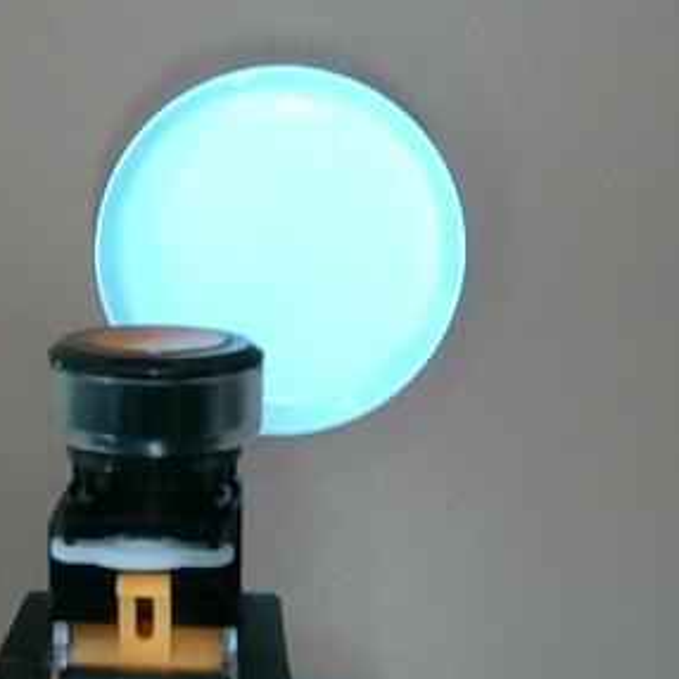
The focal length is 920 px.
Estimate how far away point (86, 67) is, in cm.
46.4
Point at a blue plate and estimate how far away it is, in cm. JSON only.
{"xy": [281, 207], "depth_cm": 47.1}
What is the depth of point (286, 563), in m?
0.52
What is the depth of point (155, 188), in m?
0.47
